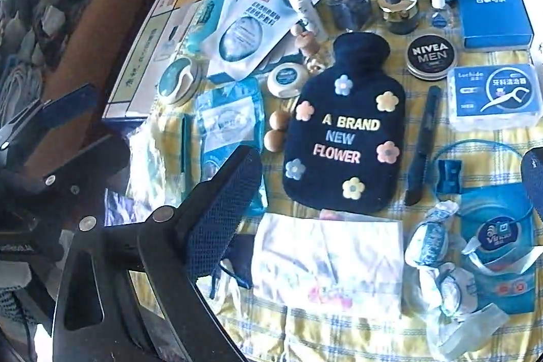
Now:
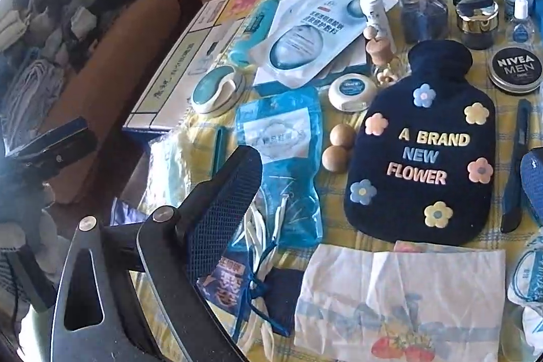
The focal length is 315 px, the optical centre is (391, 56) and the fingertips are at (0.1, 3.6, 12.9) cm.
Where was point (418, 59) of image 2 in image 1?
[339, 50]
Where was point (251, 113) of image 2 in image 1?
[206, 103]
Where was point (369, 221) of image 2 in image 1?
[301, 193]
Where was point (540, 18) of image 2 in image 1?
[459, 5]
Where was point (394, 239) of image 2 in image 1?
[320, 208]
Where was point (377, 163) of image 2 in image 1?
[305, 144]
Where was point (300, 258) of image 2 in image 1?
[253, 224]
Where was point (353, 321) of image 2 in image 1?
[292, 274]
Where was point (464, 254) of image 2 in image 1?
[370, 223]
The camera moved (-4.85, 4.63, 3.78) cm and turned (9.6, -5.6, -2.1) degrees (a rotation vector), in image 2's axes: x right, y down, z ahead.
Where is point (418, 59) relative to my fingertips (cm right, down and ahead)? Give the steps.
Same point in image 1: (339, 50)
Lens distortion: small
Without the rotation = (339, 50) rotated by (-9.6, 5.6, 2.1) degrees = (369, 102)
Shift in x = 369 - 418 = -49 px
Pixels from centre = 369 - 391 = -22 px
Depth = (focal length * move right - pixels from centre * move ahead) / shift = (315 * (-4.85) - (-22) * 3.78) / (-49) = (-1527.75 - (-83.16)) / (-49) = -1444.59 / (-49) = 29.5 cm
Right of the camera = (x - centre x) * depth / focal length = (418 - 391) * 29.5 / 315 = 2.5 cm
Down from the camera = (y - centre y) * depth / focal length = (59 - 56) * 29.5 / 315 = 0.3 cm
Offset = (right, down, depth) - fingertips = (2.5, 0.3, 29.5) - (0.1, 3.6, 12.9) = (2.4, -3.3, 16.6) cm
Between the fingers? no
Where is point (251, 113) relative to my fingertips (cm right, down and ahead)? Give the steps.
Same point in image 1: (206, 103)
Lens distortion: large, but it has little effect on this depth
Without the rotation = (206, 103) rotated by (-9.6, 5.6, 2.1) degrees = (237, 149)
Shift in y = 149 - 113 = 36 px
Pixels from centre = 149 - 56 = 93 px
Depth = (focal length * move down - pixels from centre * move ahead) / shift = (315 * 4.63 - 93 * 3.78) / 36 = (1458.45 - 351.54) / 36 = 1106.91 / 36 = 30.7 cm
Right of the camera ~ -15.0 cm
Down from the camera ~ 6.1 cm
Offset = (right, down, depth) - fingertips = (-15.0, 6.1, 30.7) - (0.1, 3.6, 12.9) = (-15.1, 2.5, 17.8) cm
Between the fingers? no
